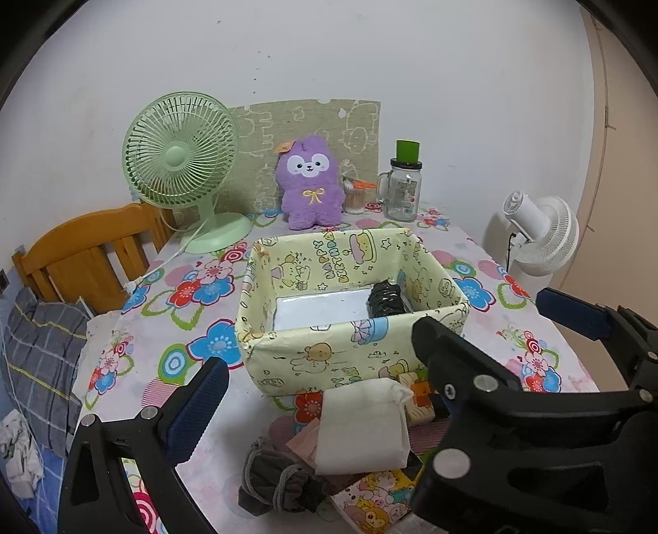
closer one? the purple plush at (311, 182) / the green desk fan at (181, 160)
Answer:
the green desk fan
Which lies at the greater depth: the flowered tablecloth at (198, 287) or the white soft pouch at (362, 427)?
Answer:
the flowered tablecloth
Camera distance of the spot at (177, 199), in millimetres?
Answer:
about 367 millimetres
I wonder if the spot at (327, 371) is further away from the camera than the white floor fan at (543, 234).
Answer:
no
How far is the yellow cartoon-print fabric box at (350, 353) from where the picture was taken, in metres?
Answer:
about 0.194 metres
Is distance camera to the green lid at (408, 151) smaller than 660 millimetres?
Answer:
yes
